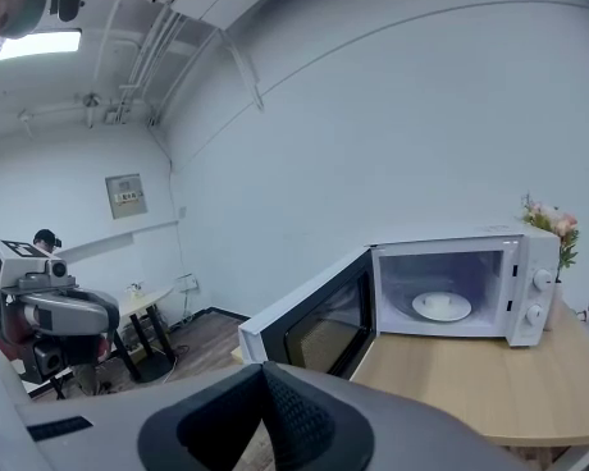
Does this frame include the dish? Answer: yep
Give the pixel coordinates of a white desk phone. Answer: no white desk phone visible
